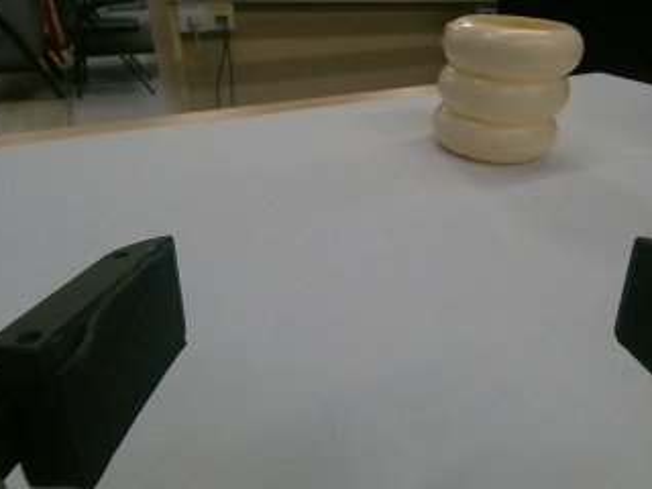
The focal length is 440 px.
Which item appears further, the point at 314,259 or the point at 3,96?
the point at 3,96

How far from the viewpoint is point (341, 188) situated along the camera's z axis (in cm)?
31.4

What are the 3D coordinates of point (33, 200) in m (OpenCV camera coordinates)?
(-0.187, -0.028, 0.293)

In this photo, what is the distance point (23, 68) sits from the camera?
9.193 ft

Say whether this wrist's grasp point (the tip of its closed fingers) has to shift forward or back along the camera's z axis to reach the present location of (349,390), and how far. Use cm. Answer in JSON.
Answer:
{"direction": "forward", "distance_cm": 5.8}

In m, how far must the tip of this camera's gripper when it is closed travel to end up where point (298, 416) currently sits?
0.081

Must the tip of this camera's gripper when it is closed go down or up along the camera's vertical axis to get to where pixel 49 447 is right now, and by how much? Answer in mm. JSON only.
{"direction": "down", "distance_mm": 25}

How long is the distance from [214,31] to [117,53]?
6.906 feet

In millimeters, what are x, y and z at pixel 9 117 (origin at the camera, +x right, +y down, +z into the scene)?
(-1765, -713, 2564)

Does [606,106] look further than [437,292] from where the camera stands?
Yes

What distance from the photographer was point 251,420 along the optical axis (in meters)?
0.158

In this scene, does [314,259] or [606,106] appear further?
[606,106]

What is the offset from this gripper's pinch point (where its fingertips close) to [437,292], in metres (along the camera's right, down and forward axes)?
(0.039, 0.022, 0.107)

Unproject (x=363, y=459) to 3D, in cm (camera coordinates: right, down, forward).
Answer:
(1.3, 7.1, 14.5)

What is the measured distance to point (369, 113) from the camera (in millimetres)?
457

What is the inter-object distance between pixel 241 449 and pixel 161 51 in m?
1.887

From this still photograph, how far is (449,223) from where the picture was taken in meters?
0.274

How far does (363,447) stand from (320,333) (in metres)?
0.057

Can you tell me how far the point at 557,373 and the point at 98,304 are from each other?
17.2cm

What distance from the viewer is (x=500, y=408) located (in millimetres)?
161

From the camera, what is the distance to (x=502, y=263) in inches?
9.37

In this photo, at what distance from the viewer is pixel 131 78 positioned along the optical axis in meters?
3.281

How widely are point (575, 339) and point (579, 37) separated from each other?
24.0cm

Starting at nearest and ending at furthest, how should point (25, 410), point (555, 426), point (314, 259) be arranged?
point (25, 410), point (555, 426), point (314, 259)

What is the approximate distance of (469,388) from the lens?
169 millimetres

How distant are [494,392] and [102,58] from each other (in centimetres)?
413.2

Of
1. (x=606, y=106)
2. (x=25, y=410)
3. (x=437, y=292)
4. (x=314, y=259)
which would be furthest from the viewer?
(x=606, y=106)
